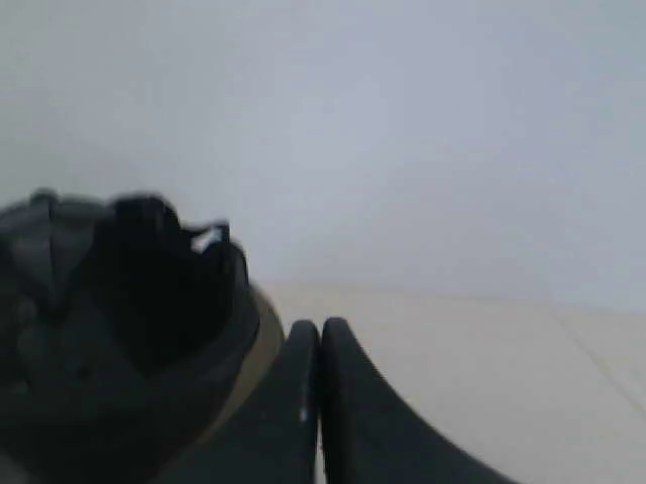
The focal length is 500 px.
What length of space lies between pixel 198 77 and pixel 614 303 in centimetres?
62.8

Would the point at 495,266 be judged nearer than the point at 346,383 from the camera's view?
No

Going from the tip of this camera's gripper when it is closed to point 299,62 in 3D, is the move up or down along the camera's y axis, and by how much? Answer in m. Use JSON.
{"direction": "up", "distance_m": 0.213}

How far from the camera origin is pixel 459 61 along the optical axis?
1.846 ft

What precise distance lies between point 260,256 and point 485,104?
340 millimetres

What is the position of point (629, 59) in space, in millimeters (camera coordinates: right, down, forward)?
(345, -182, 564)

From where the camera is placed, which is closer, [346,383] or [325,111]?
[346,383]

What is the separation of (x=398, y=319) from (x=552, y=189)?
25.5cm

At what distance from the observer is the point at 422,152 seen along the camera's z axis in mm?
610

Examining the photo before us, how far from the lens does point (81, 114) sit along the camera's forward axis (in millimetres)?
585

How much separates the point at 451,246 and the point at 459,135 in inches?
5.97

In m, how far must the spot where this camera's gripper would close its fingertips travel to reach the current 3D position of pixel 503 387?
0.469

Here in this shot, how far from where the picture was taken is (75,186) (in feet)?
2.039

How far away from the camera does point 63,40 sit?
1.805ft

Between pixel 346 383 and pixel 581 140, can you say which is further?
pixel 581 140

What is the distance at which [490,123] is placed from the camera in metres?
0.594

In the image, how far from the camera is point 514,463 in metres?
0.425

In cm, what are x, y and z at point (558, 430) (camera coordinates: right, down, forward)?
(22.1, 19.4, 46.9)

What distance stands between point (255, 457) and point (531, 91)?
1.964ft

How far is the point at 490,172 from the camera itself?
621 mm

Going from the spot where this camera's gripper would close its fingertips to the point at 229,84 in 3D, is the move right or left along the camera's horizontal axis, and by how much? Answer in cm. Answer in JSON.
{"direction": "left", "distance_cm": 10.6}

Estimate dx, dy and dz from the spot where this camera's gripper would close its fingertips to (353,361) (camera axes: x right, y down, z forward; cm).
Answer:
(0.7, -0.5, -2.6)

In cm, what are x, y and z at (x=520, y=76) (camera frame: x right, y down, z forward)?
(22.5, -16.6, 57.0)

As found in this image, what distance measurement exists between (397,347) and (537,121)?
0.314 m

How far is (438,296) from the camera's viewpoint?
699mm
